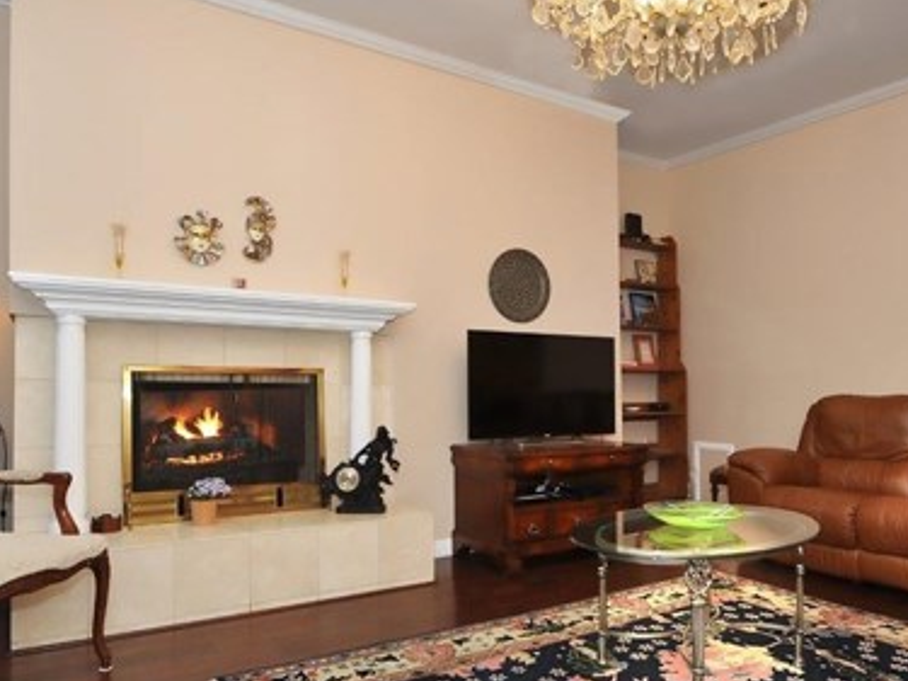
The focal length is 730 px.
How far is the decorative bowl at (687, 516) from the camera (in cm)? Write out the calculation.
Opposite edges: (646, 512), (741, 512)
True size ≈ 34.4 cm
Apparent size = 741 - 646 = 95 px
Distance from the camera = focal length · true size / apparent size = 730 · 34.4 / 95 = 264.3 cm
